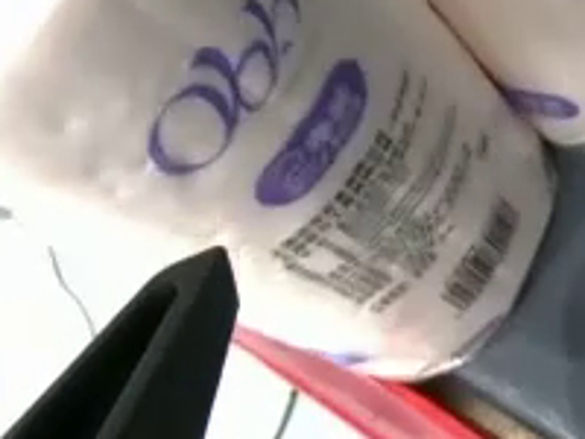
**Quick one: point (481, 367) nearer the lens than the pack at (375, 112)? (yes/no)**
no

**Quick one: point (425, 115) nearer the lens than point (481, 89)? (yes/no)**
yes

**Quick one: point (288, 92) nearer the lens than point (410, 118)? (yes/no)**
yes

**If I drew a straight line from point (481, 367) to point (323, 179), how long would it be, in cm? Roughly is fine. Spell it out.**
ten centimetres

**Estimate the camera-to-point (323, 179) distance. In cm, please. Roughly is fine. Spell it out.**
sixteen centimetres

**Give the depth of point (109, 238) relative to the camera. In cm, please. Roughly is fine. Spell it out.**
fifteen centimetres

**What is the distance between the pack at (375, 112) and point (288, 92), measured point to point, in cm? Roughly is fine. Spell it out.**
two centimetres

